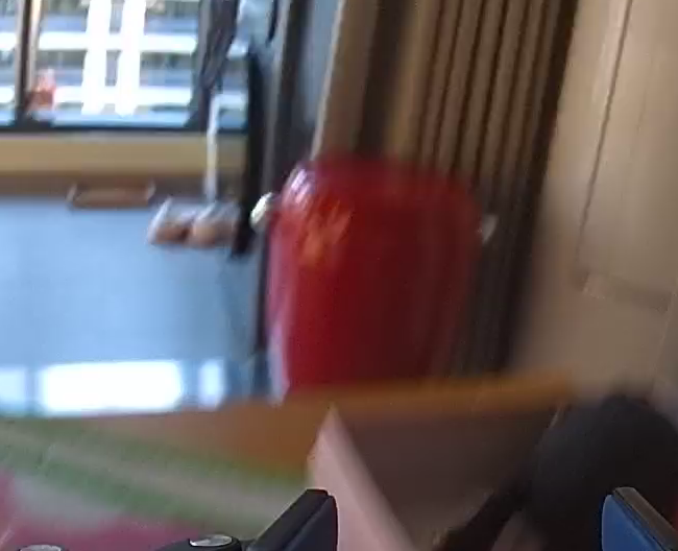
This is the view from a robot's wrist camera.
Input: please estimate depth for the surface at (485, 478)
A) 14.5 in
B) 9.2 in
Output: A
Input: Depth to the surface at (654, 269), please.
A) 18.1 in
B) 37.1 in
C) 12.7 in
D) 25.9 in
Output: B
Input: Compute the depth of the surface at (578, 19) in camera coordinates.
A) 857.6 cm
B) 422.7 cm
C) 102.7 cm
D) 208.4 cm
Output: C
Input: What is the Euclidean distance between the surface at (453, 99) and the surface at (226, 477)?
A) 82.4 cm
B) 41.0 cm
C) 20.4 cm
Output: A
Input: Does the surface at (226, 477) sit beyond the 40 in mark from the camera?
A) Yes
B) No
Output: B
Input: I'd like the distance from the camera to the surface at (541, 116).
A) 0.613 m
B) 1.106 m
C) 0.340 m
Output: B
